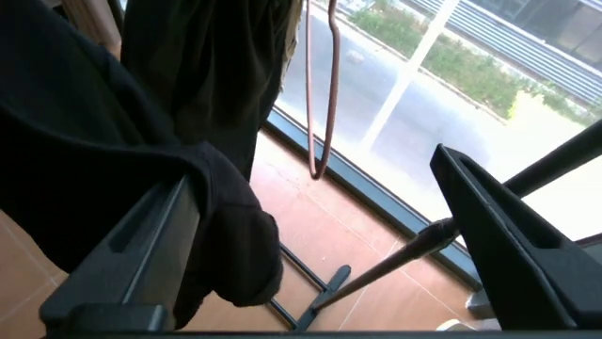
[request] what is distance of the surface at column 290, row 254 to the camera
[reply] Maybe 1117mm.
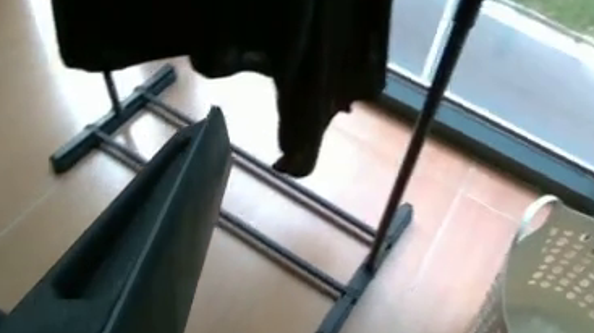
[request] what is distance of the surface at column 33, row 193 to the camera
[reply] Maybe 1318mm.
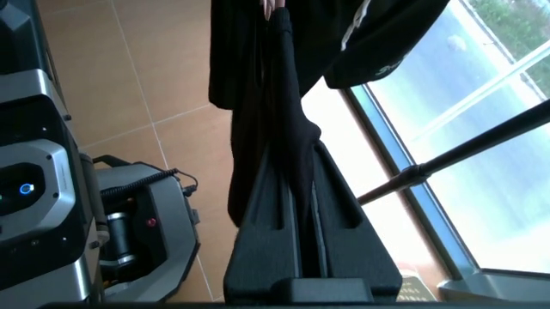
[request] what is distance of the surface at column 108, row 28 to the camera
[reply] Maybe 1506mm.
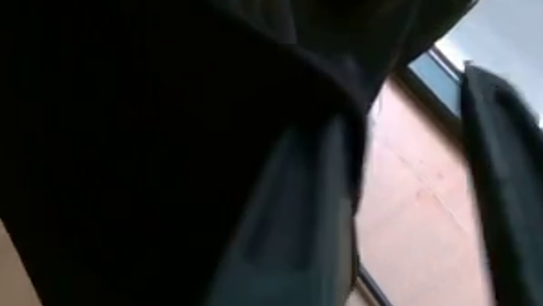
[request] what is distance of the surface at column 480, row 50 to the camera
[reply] Maybe 1448mm.
